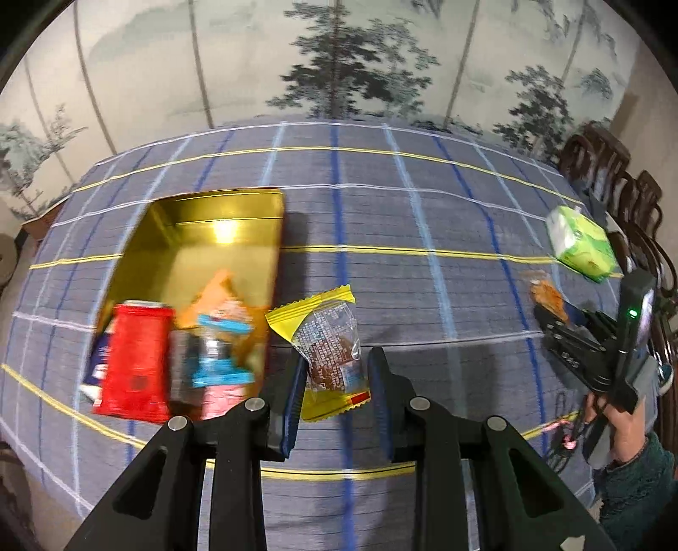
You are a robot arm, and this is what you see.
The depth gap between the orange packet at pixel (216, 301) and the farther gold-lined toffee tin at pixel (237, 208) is 0.076 m.
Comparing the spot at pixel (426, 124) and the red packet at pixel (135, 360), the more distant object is the spot at pixel (426, 124).
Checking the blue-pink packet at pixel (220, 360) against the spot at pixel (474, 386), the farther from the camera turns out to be the spot at pixel (474, 386).
